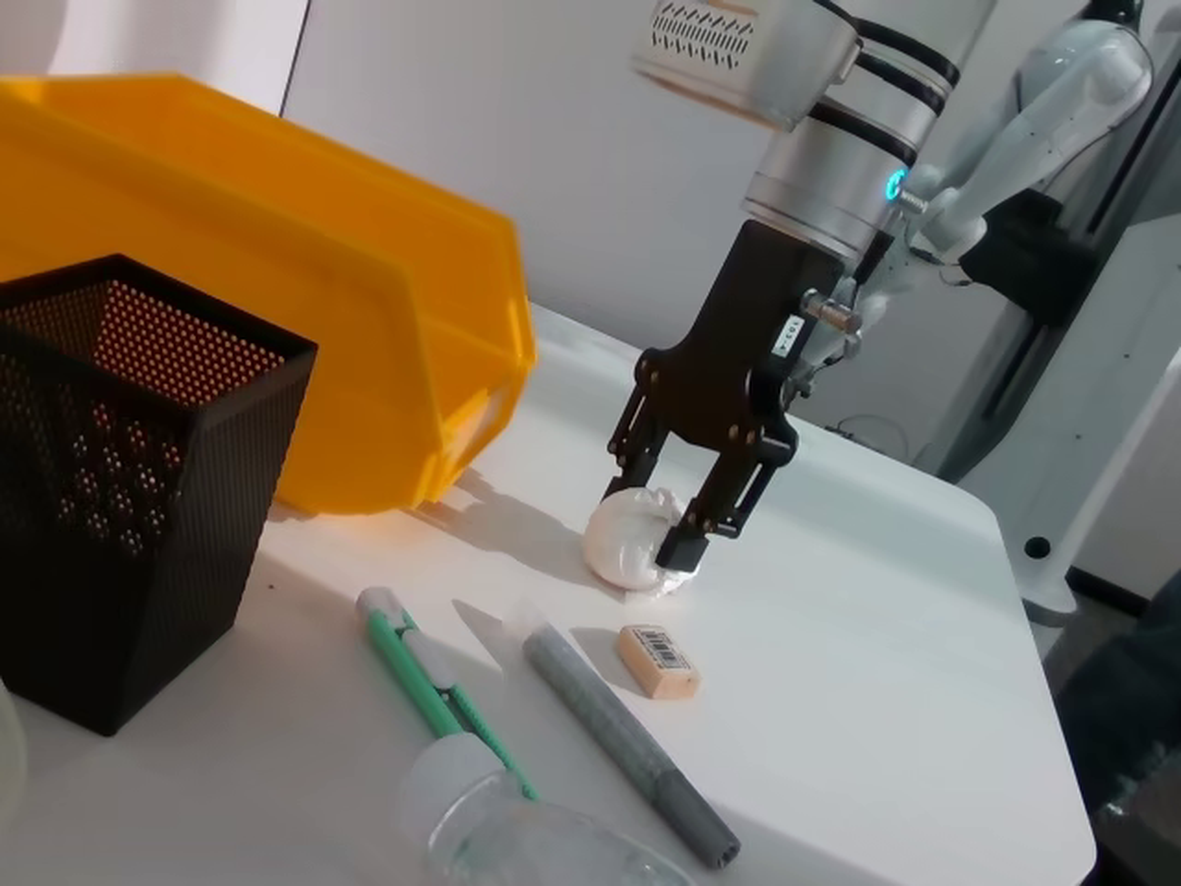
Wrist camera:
Input: So how far away from us is the eraser at (667, 674) in this picture in metres?
Output: 0.439 meters.
Input: Find the distance between the pen holder at (150, 397) and the camera. Answer in metres.
Output: 0.287 meters.
Input: longest dimension the eraser at (667, 674)
Answer in metres.
Output: 0.036 meters.
Input: Compute the norm of the vector from the pen holder at (150, 397) to the eraser at (667, 674). Answer in metres.
Output: 0.232 meters.
